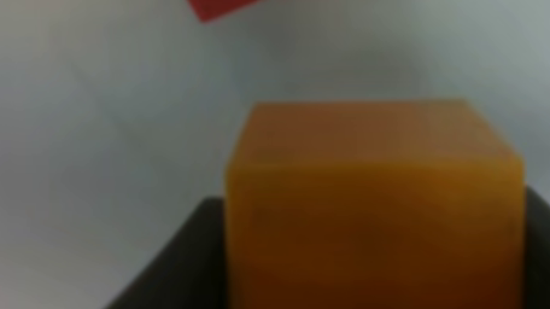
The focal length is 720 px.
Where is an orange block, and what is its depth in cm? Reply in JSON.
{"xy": [375, 215], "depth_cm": 10.1}
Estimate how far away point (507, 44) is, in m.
0.167
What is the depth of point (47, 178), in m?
0.172
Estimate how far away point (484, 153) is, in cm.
10.4
